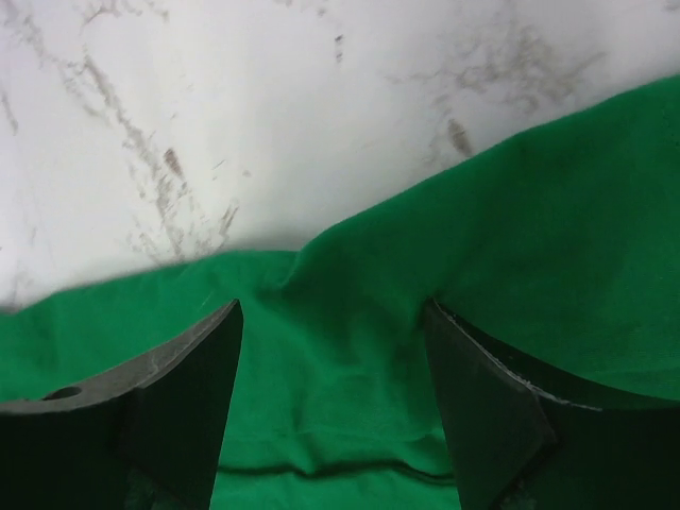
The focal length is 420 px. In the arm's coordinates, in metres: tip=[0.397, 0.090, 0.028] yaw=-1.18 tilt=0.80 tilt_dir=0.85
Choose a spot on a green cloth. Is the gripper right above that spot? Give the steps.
Green cloth: at (546, 239)
Spot straight below the gripper: (341, 308)
Offset right in the picture ≈ 0.067 m
Offset up in the picture ≈ 0.029 m
Picture right, in the arm's axes = (cos(yaw), sin(yaw)) = (cos(-1.18), sin(-1.18)) = (0.381, -0.925)
Picture up, in the arm's axes = (-sin(yaw), cos(yaw)) = (0.925, 0.381)
Move = offset right × picture right + offset up × picture up = 0.067 × (0.381, -0.925) + 0.029 × (0.925, 0.381) = (0.052, -0.051) m
Goal = tip + move = (0.397, 0.090) + (0.052, -0.051) = (0.449, 0.039) m
Distance to move = √(0.052² + (-0.051)²) = 0.073 m
Lined up (within 0.02 m)? 0.073 ≥ 0.02, so no
